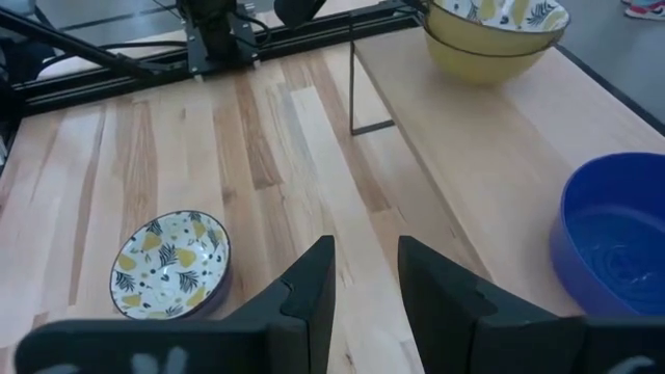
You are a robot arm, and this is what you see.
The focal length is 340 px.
Q1. What 3D move in camera directions (left/right, up/down, forward/back) takes the top bowl at x=462, y=27 to the position of the patterned bowl at x=169, y=271? A rough figure will do.
A1. Left by 0.29 metres / down by 0.22 metres / forward by 0.12 metres.

Q2. camera frame: the location of the patterned bowl at x=169, y=271 relative to the blue bowl at x=608, y=230, as left/right, up/down, forward/back distances? A rough figure will do.
A2. Left by 0.39 metres / down by 0.06 metres / forward by 0.14 metres.

